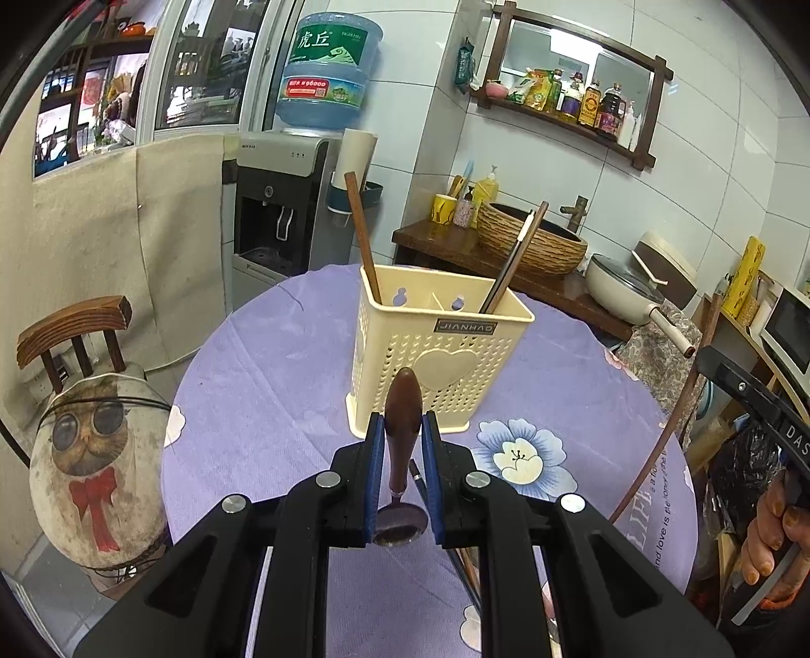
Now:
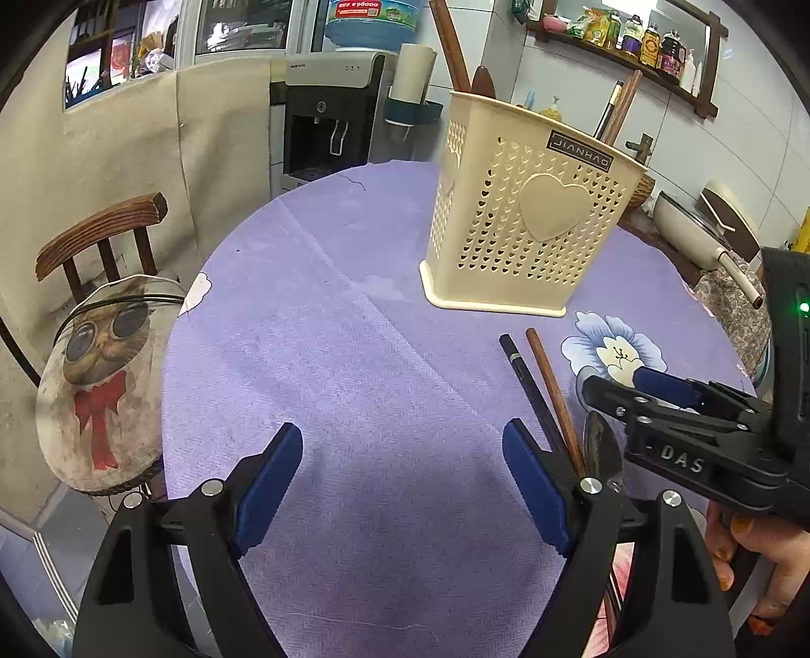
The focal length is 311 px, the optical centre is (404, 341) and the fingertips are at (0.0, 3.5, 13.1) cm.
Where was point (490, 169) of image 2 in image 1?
[388, 354]
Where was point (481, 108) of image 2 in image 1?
[377, 314]
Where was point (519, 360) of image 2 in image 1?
[420, 481]
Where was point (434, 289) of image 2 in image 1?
[356, 423]
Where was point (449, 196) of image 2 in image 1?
[360, 364]
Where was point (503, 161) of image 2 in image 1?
[397, 347]
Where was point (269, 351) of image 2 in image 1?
[239, 481]
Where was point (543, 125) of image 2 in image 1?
[430, 317]
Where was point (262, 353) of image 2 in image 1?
[235, 483]
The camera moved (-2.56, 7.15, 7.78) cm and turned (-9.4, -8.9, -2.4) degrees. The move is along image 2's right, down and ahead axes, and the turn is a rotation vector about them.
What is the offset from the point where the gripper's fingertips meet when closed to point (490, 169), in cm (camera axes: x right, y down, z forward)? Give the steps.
Match in image 1: (388, 354)
Lens distortion: too large to triangulate
Depth by eye: about 15.7 cm
Right of the camera: about 5.0 cm
Down from the camera: about -10.0 cm
From the fingertips = (right, down, depth) - fingertips = (5.0, -10.0, 15.7) - (0.0, 3.5, 13.1) = (5.0, -13.5, 2.6) cm
Would closing now pinch that exact spot? no
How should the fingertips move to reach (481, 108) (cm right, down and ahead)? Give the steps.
Match in image 1: (377, 314)
Lens distortion: too large to triangulate
Depth by eye: about 12.8 cm
Right of the camera: about 4.1 cm
Down from the camera: about -12.4 cm
From the fingertips = (right, down, depth) - fingertips = (4.1, -12.4, 12.8) - (0.0, 3.5, 13.1) = (4.1, -15.9, -0.3) cm
Would closing now pinch that exact spot? no
